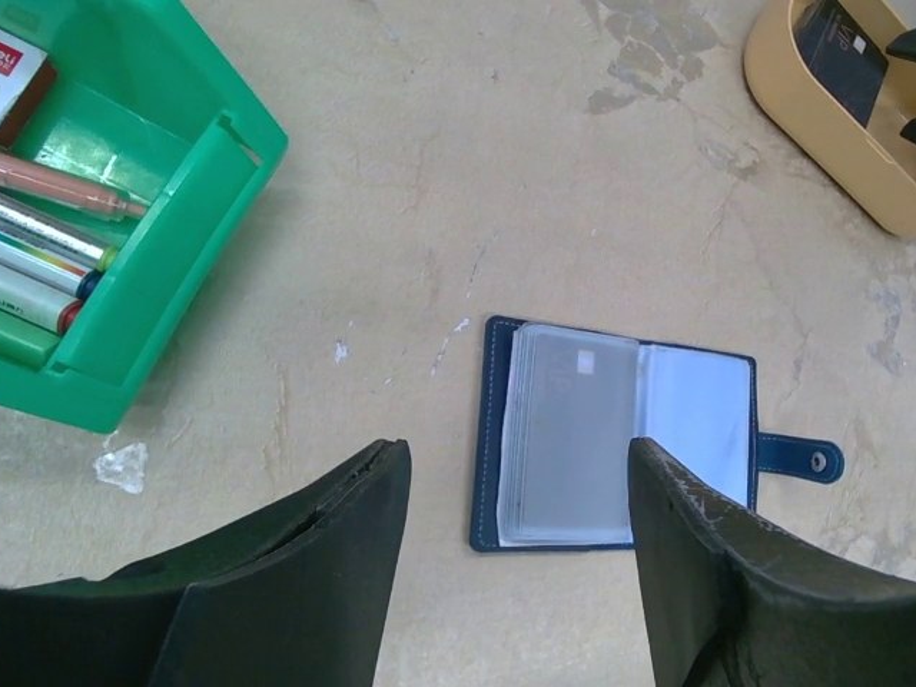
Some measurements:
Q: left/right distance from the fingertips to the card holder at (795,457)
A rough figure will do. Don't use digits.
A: Fourteen centimetres to the right.
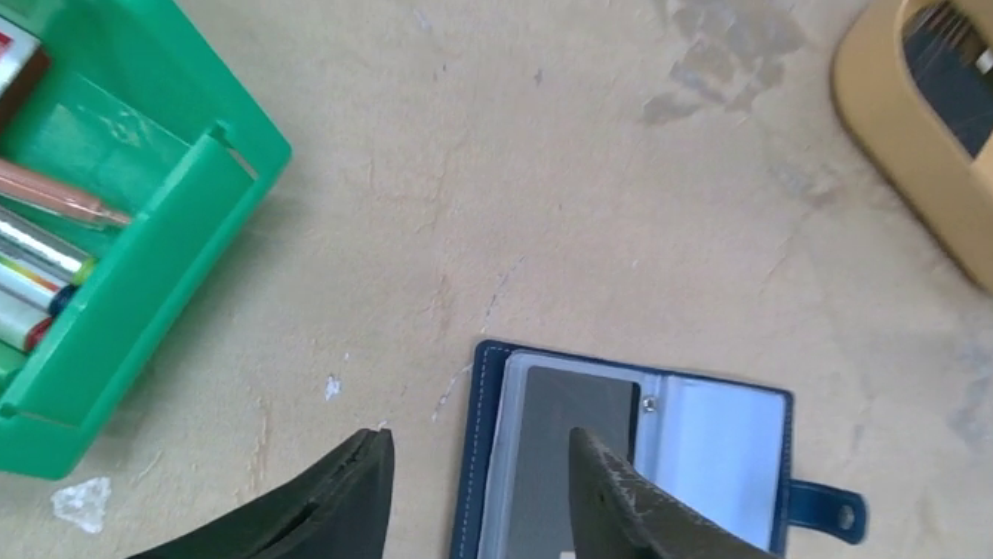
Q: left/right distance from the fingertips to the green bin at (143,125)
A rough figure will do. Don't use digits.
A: Twelve centimetres to the left.
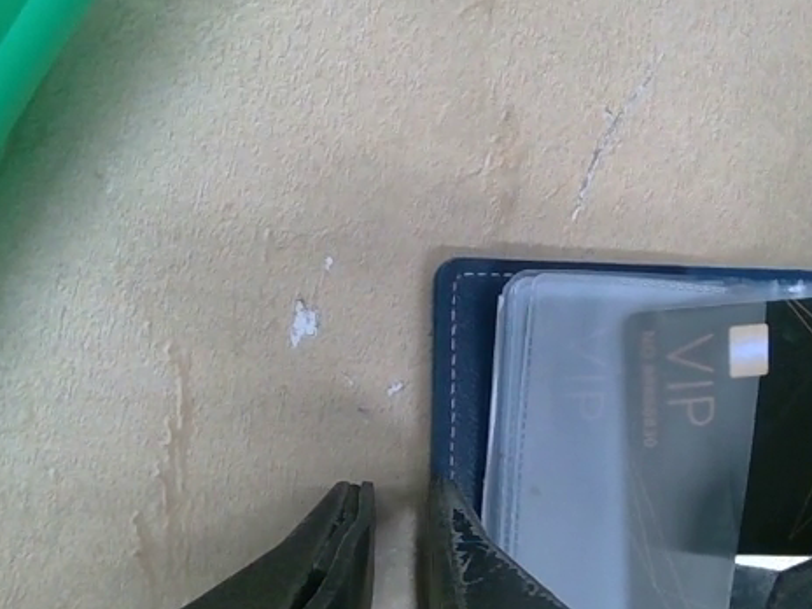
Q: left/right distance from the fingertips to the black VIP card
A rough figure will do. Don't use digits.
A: Seven centimetres to the right.
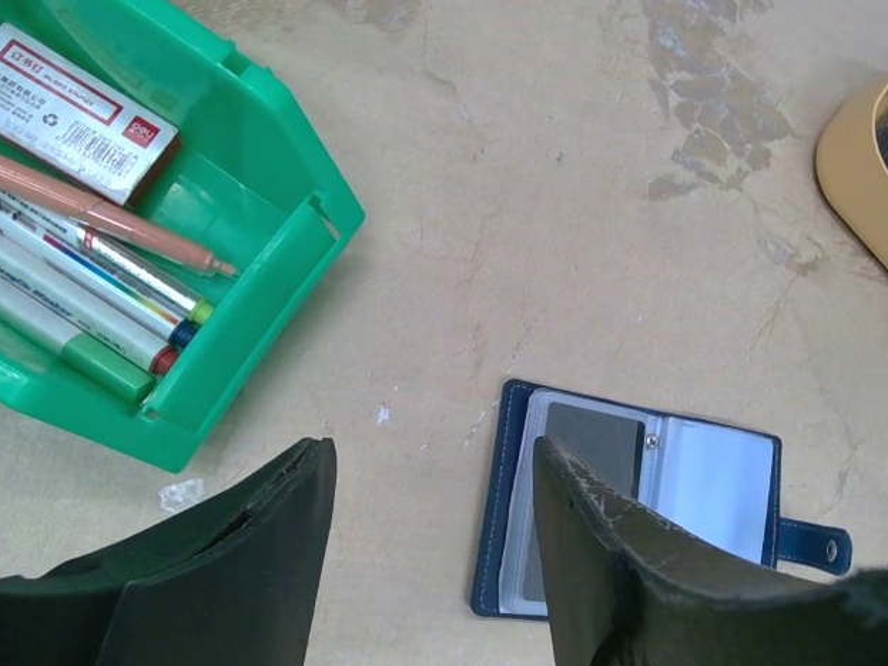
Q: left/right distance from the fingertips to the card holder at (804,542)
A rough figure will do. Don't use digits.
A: Seventeen centimetres to the right.
